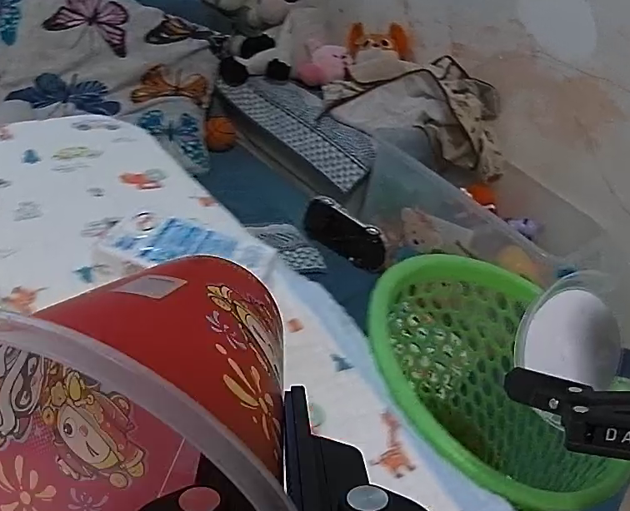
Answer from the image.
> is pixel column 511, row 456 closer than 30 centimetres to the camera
No
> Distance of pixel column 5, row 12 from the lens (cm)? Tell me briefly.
The z-distance from the camera to pixel column 5, row 12 is 91.1 centimetres.
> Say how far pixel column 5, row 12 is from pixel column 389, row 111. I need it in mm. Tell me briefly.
A string stretched from pixel column 5, row 12 to pixel column 389, row 111 would measure 904 millimetres.
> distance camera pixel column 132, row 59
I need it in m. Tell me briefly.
The range from the camera to pixel column 132, row 59 is 1.096 metres.
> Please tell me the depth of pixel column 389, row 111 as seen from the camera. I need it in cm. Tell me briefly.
In this image, the depth of pixel column 389, row 111 is roughly 109.6 centimetres.
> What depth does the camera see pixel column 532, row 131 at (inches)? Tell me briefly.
Measured from the camera, pixel column 532, row 131 is 39.7 inches away.
